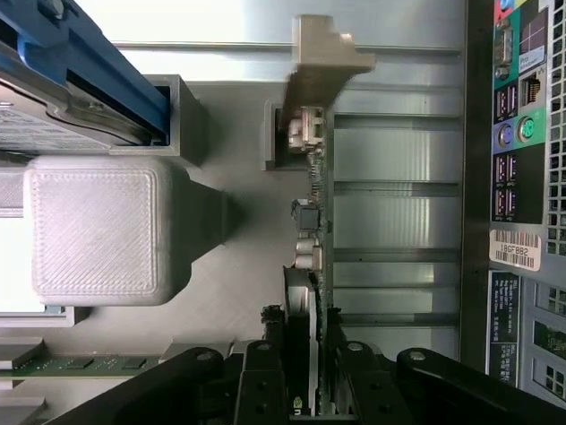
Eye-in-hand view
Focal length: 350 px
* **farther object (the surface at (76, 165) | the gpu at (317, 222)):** the gpu at (317, 222)
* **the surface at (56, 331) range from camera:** 0.20 metres
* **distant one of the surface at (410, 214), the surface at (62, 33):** the surface at (410, 214)
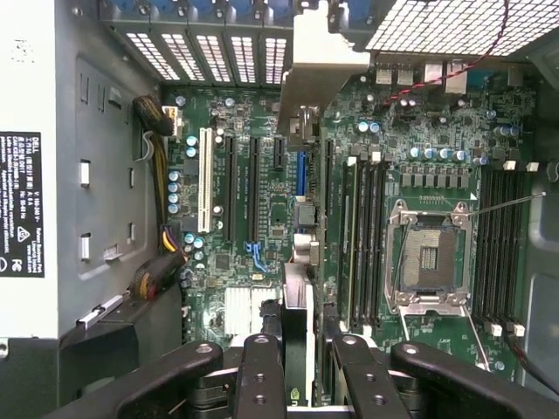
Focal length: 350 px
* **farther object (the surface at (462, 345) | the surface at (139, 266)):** the surface at (462, 345)
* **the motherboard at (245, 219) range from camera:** 0.30 metres
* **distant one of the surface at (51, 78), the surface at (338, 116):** the surface at (338, 116)
